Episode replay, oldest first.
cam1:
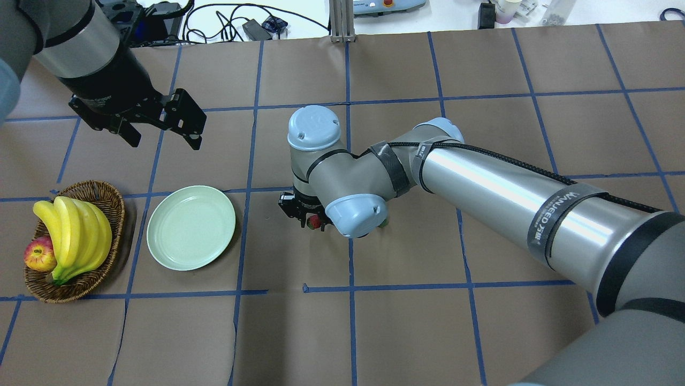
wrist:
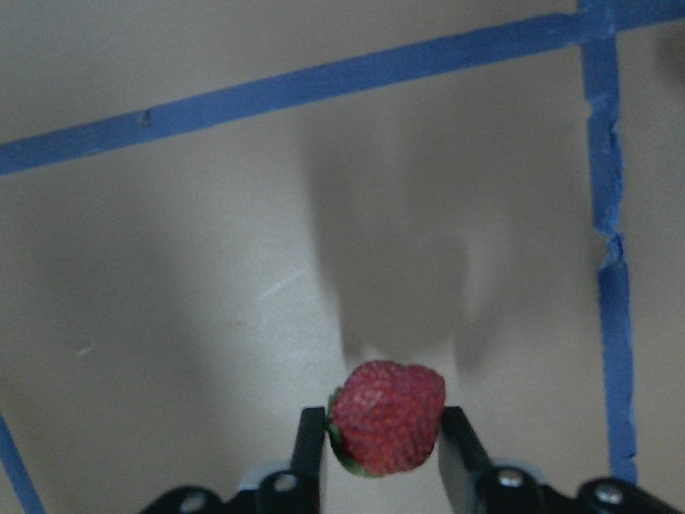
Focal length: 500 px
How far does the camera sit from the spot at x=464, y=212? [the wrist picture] Around 15.8 cm.
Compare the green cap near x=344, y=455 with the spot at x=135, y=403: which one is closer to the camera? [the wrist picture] It looks like the green cap near x=344, y=455 is nearer.
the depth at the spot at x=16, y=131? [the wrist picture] The depth is 16.4 cm.
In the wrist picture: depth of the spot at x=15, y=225 The depth is 17.4 cm.
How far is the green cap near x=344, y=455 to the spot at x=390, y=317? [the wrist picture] Roughly 4.7 cm in a straight line.
